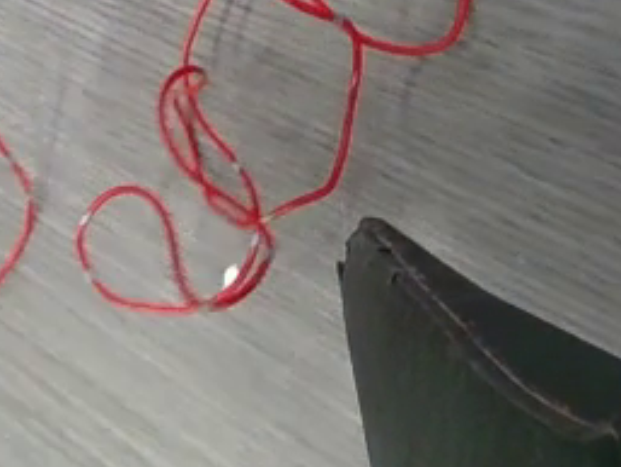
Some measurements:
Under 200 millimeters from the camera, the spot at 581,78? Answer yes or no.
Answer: yes
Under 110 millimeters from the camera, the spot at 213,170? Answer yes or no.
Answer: no
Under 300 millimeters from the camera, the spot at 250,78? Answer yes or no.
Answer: yes
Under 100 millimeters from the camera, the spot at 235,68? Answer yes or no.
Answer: no
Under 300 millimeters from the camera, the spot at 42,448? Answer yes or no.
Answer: yes
